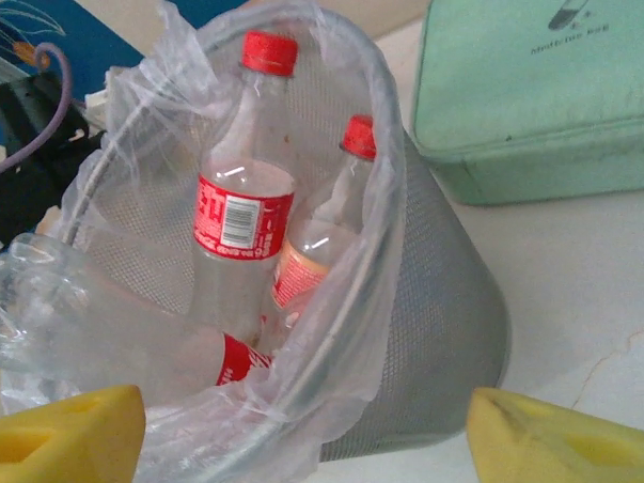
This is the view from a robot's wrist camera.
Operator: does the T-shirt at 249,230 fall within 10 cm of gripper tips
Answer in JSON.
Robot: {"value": null}
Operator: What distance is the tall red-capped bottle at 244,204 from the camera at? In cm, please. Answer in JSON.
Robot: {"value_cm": 24.8}
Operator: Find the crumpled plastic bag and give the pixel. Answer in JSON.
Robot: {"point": [195, 436]}
